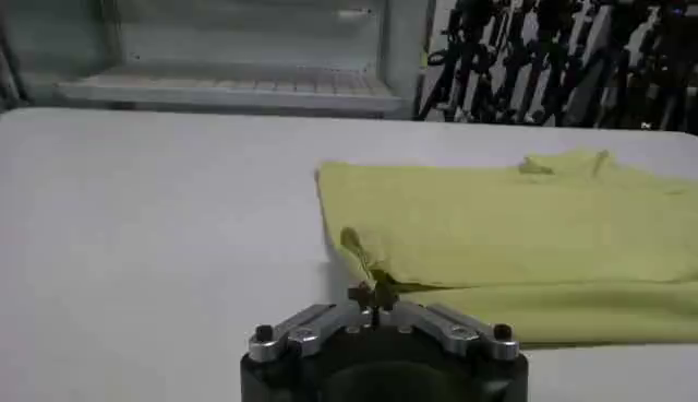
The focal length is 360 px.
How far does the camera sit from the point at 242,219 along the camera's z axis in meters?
0.318

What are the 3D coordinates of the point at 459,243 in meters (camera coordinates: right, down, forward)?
(0.096, 0.032, 0.314)

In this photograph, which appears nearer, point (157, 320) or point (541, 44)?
point (157, 320)

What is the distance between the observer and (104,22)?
3.804ft

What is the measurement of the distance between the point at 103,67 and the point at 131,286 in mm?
1211

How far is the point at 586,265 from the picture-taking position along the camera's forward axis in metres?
0.298

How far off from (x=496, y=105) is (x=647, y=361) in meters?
1.139

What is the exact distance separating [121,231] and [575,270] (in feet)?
1.213

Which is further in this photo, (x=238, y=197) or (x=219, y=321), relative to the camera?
(x=238, y=197)

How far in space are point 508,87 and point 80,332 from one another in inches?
50.86

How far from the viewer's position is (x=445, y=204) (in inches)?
14.59

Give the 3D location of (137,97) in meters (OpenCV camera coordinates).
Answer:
(-0.567, -0.288, 0.955)

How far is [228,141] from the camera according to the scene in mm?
482

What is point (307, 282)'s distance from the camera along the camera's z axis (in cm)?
25.4

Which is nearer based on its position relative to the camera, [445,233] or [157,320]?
[157,320]

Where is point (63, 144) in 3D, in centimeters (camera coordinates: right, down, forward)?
(-34.6, -7.4, 43.1)

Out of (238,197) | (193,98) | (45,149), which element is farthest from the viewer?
(193,98)

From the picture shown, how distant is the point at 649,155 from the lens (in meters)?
0.569

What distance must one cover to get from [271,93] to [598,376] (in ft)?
3.107

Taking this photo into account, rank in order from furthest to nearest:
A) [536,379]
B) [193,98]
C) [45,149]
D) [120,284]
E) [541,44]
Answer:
[541,44]
[193,98]
[45,149]
[120,284]
[536,379]

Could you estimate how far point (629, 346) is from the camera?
0.741ft

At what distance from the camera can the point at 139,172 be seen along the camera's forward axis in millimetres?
384
